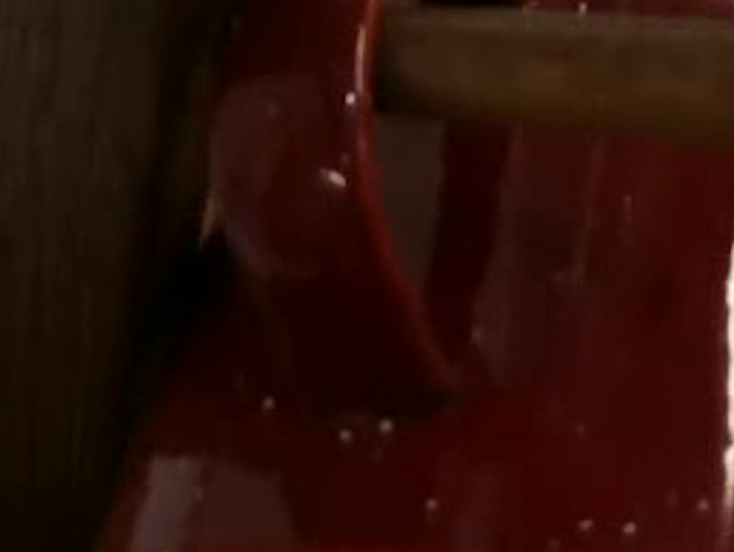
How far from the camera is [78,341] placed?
0.18 metres

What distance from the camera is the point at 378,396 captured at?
0.13 metres

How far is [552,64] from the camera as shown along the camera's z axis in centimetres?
12.8

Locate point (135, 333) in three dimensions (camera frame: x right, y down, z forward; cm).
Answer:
(-2.4, 0.6, 18.0)

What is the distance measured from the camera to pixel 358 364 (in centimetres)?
13.1

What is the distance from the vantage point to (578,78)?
127 mm

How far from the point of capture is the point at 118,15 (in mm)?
133

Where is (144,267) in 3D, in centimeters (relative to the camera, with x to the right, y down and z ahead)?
(-2.1, -0.1, 16.8)

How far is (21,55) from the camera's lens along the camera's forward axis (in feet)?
0.47

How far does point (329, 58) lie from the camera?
0.423 ft

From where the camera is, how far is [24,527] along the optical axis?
24.7cm
